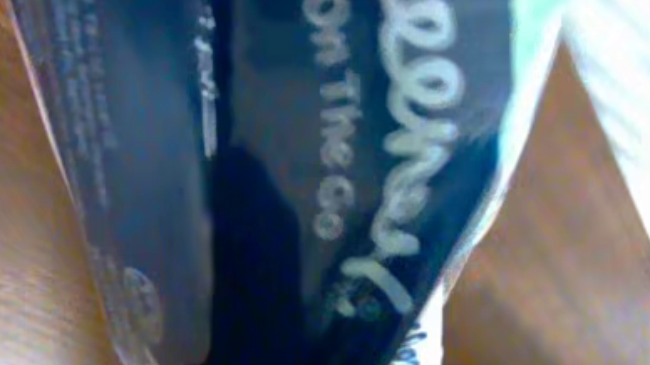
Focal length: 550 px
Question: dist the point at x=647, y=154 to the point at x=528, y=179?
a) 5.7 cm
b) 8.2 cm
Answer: b

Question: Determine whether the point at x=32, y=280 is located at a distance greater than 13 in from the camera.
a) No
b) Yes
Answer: a

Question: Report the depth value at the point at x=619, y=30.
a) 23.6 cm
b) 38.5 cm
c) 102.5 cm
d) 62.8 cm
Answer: a

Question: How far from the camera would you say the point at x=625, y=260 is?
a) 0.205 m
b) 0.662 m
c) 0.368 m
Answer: c

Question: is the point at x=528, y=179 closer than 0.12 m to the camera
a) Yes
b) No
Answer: b

